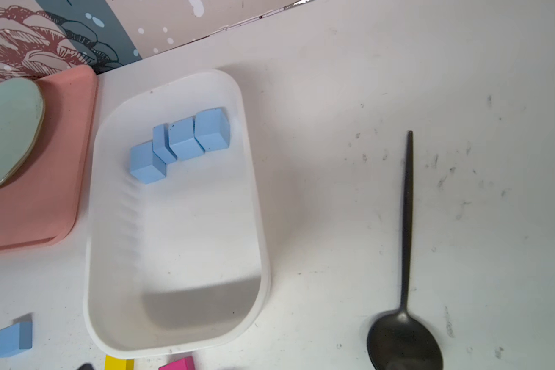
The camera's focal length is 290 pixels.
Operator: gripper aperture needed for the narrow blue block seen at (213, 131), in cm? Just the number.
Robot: 3.8
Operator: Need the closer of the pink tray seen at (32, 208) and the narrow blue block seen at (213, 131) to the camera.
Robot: narrow blue block
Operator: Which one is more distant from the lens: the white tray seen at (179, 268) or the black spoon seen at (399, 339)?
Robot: white tray
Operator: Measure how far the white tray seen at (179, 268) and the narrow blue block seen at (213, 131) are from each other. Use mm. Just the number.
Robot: 139
